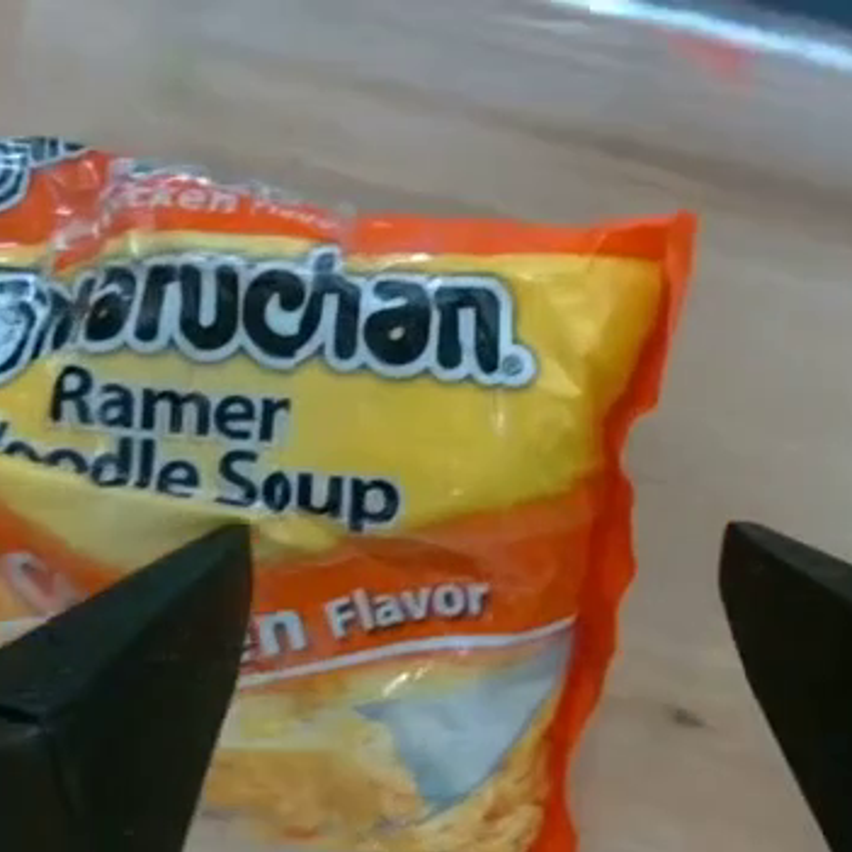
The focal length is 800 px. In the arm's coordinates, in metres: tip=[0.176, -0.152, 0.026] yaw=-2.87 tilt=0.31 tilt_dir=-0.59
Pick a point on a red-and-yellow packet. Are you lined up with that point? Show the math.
Red-and-yellow packet: pixel (183, 353)
Where the gripper would land: (508, 565)
Gap right in the image ~ -0.045 m
Gap up in the image ~ 0.028 m
Image right, in the arm's axes = (cos(yaw), sin(yaw)) = (cos(-2.87), sin(-2.87)) = (-0.963, -0.268)
Image up, in the arm's axes = (-sin(yaw), cos(yaw)) = (0.268, -0.963)
Move = gap right * image right + gap up * image up = -0.045 * (-0.963, -0.268) + 0.028 * (0.268, -0.963) = (0.051, -0.015) m
New position = tip + move = (0.176, -0.152) + (0.051, -0.015) = (0.227, -0.167) m
Distance to move = sqrt(0.051**2 + (-0.015)**2) = 0.053 m
Lined up (within 0.02 m)? 0.053 >= 0.02, so no
